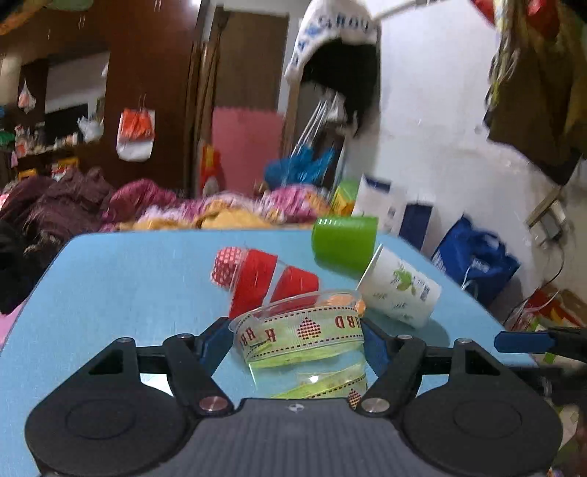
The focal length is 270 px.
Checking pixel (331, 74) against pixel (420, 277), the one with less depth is pixel (420, 277).
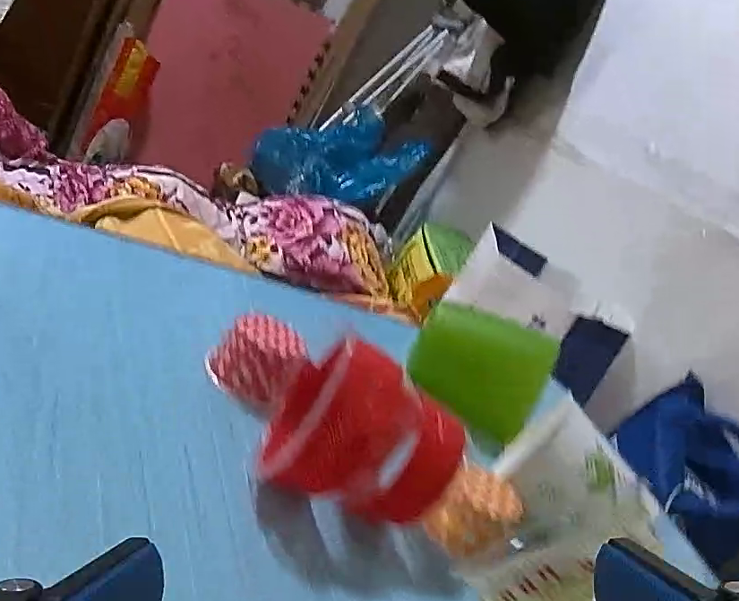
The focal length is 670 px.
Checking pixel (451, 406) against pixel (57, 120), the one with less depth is pixel (451, 406).
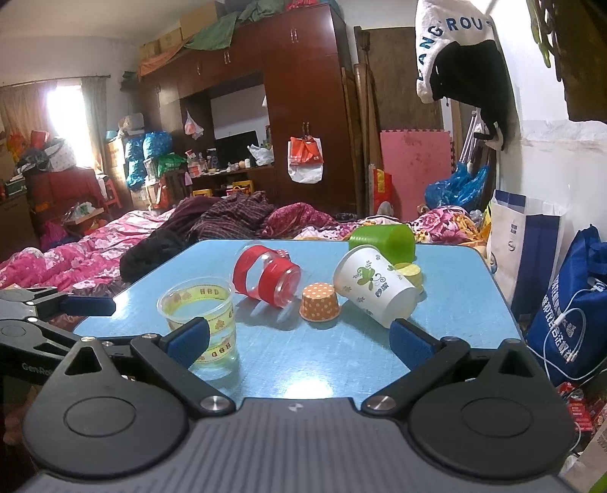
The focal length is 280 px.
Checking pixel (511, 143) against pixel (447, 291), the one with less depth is pixel (447, 291).
